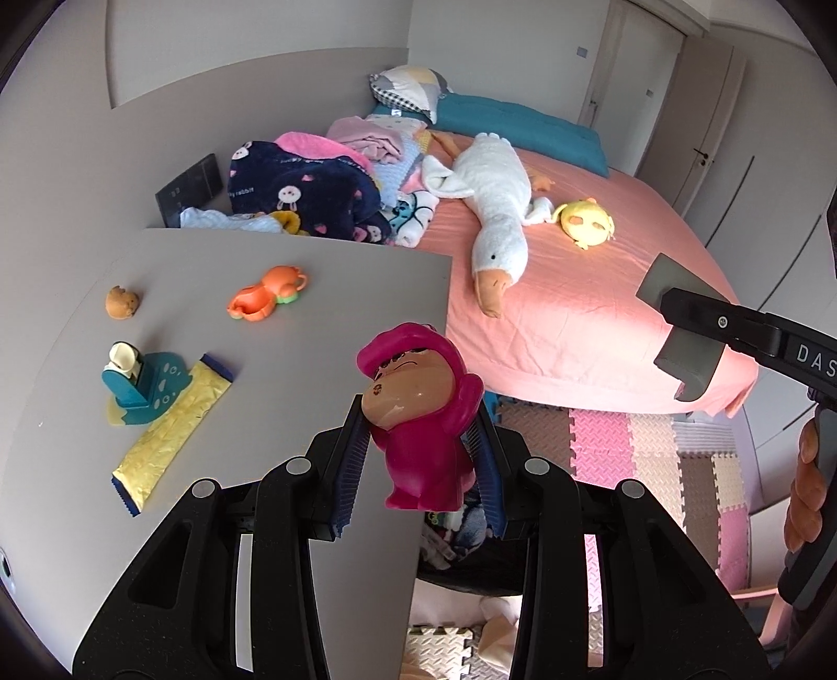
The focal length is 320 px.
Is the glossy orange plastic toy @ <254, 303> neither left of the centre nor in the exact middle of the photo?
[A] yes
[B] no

B

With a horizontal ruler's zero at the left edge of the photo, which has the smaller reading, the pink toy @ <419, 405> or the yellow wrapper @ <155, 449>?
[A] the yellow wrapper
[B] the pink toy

A

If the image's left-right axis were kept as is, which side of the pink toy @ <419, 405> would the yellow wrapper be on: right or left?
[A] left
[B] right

A

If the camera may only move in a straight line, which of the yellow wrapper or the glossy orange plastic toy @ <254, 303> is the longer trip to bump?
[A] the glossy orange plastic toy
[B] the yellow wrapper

A

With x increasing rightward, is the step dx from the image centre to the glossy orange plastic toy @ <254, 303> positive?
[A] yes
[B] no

B

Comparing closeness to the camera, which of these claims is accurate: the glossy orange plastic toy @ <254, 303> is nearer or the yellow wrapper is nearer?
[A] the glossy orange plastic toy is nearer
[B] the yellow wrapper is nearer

B

